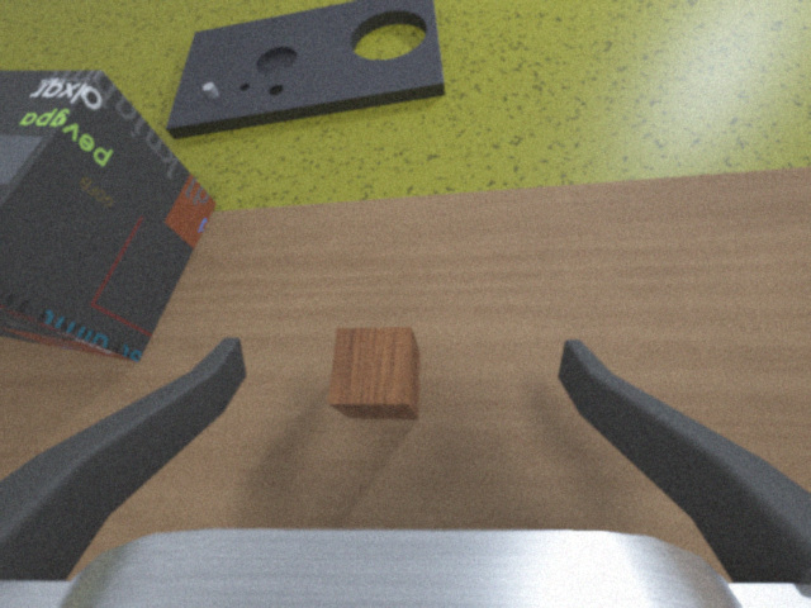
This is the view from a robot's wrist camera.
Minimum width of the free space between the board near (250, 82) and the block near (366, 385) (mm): 156
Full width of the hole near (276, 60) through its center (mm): 28
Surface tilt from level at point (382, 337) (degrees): 0
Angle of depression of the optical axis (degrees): 63
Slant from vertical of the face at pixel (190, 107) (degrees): 90
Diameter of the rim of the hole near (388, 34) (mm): 50
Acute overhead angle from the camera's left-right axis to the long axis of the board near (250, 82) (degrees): 2
